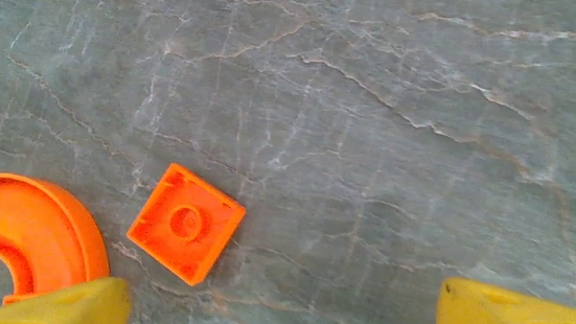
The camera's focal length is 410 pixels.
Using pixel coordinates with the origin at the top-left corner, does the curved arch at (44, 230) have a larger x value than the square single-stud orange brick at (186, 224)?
no
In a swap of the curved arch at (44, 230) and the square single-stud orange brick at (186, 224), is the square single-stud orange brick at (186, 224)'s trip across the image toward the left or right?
left
